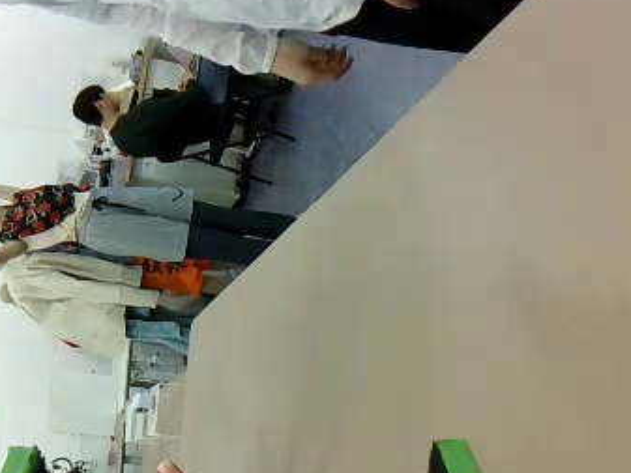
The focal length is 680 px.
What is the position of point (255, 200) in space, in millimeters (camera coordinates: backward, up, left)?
(-4131, 218, 361)

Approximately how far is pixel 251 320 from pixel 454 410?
0.51 m

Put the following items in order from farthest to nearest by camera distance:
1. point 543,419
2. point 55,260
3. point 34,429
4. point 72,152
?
1. point 72,152
2. point 34,429
3. point 55,260
4. point 543,419

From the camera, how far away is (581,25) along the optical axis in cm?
37.7

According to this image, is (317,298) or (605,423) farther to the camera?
(317,298)

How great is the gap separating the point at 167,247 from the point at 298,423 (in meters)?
2.35

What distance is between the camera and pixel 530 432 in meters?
0.36

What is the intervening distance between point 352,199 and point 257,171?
3558 mm

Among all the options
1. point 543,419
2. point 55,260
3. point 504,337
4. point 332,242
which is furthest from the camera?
point 55,260

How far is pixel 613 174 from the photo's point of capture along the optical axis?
338 millimetres

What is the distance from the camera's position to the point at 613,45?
34.7 cm

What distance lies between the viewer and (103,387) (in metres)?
4.77

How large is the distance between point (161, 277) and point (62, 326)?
1.761 feet

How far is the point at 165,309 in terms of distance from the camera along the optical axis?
10.613 ft

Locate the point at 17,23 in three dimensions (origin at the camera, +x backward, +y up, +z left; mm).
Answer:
(-4183, 1489, 1992)

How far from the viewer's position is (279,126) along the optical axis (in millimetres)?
3882

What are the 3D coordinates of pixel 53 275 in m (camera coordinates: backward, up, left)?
(-2.872, -0.167, 1.163)

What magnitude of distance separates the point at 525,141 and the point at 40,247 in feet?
8.97

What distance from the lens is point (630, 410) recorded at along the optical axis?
0.30 metres

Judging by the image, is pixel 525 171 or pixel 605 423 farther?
pixel 525 171

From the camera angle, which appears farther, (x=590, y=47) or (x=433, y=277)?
(x=433, y=277)

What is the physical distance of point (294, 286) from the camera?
2.548ft

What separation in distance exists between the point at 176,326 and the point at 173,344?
9.3 cm
